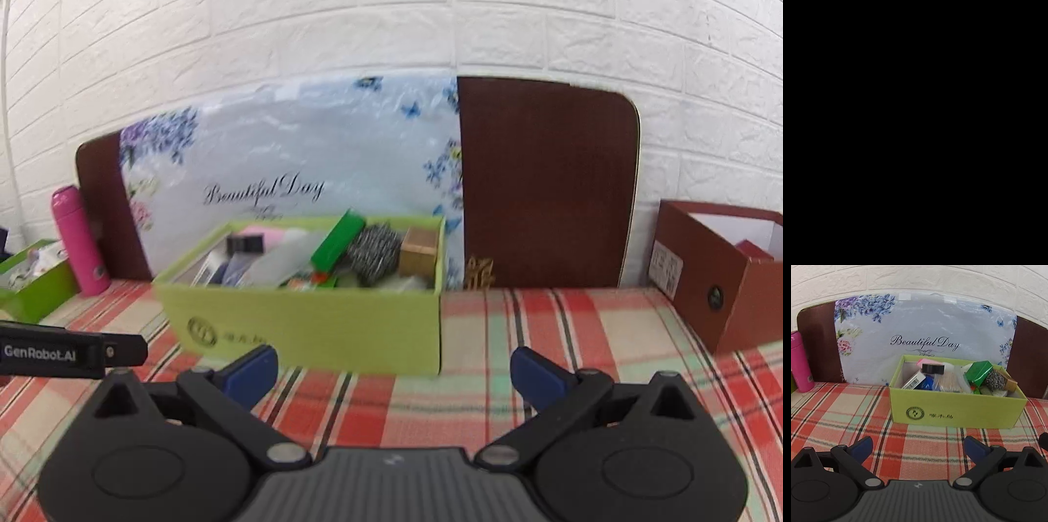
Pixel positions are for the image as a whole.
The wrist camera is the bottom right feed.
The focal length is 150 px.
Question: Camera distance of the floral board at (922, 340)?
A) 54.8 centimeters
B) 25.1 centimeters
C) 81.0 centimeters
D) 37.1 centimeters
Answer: D

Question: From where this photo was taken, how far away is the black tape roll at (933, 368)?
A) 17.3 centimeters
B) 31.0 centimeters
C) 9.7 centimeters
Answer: B

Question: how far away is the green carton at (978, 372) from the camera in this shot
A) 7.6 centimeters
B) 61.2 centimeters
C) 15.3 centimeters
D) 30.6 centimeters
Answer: D

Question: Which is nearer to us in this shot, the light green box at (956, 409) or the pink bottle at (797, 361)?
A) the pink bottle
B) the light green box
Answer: B

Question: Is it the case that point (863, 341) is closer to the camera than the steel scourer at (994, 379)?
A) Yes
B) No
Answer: B

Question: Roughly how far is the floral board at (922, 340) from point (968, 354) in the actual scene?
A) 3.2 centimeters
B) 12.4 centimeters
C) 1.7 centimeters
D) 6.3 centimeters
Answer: B

